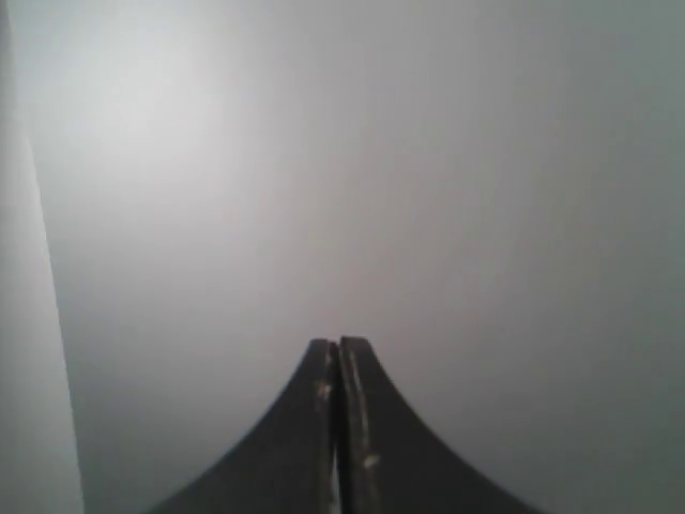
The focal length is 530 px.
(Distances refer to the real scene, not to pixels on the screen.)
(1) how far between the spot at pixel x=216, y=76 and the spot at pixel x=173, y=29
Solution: 10.0 cm
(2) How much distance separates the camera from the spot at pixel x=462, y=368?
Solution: 86.6 cm
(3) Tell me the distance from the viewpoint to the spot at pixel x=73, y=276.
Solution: 94.7 cm
